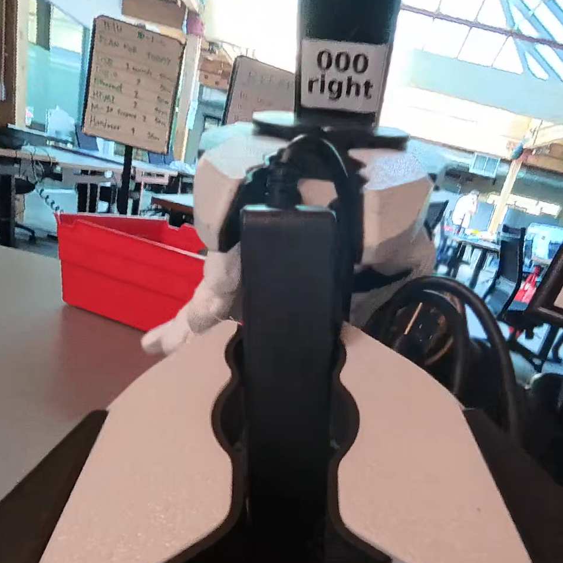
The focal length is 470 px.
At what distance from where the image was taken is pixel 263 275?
4.13 inches

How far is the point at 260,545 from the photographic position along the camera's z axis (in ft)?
0.382

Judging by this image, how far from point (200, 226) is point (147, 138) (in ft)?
4.968

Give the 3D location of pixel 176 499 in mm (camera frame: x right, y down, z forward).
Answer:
(-17, 35, 71)

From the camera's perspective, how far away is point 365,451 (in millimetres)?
80

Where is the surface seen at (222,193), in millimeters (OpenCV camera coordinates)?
(-17, -23, 141)

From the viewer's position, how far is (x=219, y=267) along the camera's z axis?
0.581 feet

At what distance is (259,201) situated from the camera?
14.8 cm

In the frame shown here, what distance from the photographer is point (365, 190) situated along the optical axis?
13.8cm

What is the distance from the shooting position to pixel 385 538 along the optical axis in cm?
6.3

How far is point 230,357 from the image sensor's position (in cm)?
10.9

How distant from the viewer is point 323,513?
115 mm

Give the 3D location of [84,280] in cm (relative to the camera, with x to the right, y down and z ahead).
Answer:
(-22.1, 0.4, 54.5)
